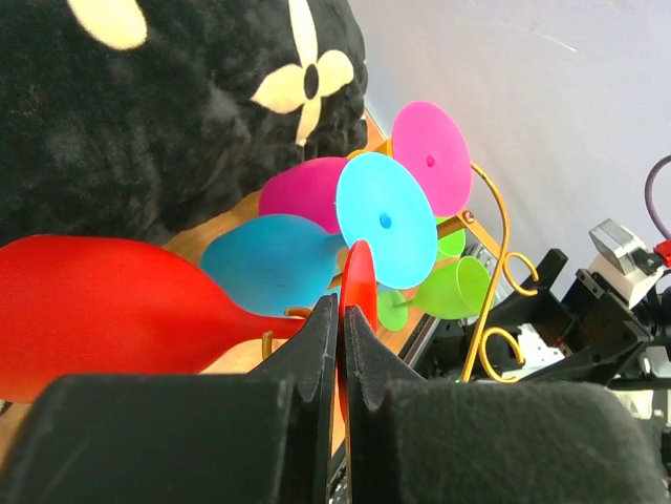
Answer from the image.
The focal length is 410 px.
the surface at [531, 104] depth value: 70.7 cm.
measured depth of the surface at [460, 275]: 58.7 cm.
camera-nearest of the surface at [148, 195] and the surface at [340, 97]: The surface at [148, 195].
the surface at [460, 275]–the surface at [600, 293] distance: 20.2 cm.
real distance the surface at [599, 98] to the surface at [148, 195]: 68.7 cm.
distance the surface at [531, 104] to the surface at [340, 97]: 40.9 cm.
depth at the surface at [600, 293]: 40.6 cm.
